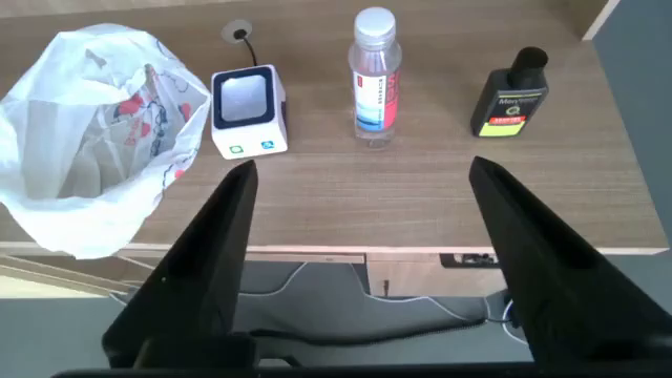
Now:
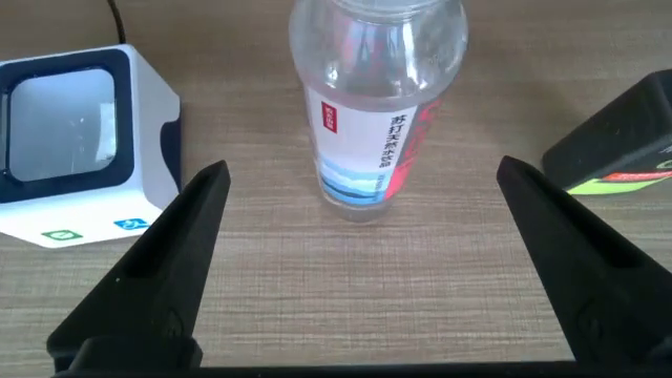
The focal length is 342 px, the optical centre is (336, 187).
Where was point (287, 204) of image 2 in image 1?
[338, 141]
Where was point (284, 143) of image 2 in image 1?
[336, 114]
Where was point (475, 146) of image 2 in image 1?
[436, 114]
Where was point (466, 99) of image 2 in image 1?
[433, 92]
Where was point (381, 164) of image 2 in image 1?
[378, 102]
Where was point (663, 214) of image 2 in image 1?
[534, 146]
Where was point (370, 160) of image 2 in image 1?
[374, 100]
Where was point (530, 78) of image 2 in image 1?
[469, 81]
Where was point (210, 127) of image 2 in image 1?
[299, 107]
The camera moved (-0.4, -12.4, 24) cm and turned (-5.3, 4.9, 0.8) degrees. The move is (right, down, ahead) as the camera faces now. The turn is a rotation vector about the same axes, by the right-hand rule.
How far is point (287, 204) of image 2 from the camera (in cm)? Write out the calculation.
Match in image 1: (338, 141)
Lens distortion: small
Corrected for the turn = (338, 141) rotated by (5.3, -4.9, -0.8) degrees = (308, 108)
Parallax in y = 108 − 204 = -96 px
Pixels from centre = 108 − 187 = -79 px
Depth = (focal length × move down − pixels from centre × move ahead) ÷ parallax = (342 × (-12.4) − (-79) × 24) ÷ (-96) = (-4240.8 − (-1896)) ÷ (-96) = -2344.8 ÷ (-96) = 24.4 cm
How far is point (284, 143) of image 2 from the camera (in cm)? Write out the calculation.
Match in image 1: (336, 114)
Lens distortion: small
Corrected for the turn = (336, 114) rotated by (5.3, -4.9, -0.8) degrees = (305, 80)
Parallax in y = 80 − 143 = -63 px
Pixels from centre = 80 − 187 = -107 px
Depth = (focal length × move down − pixels from centre × move ahead) ÷ parallax = (342 × (-12.4) − (-107) × 24) ÷ (-63) = (-4240.8 − (-2568)) ÷ (-63) = -1672.8 ÷ (-63) = 26.6 cm
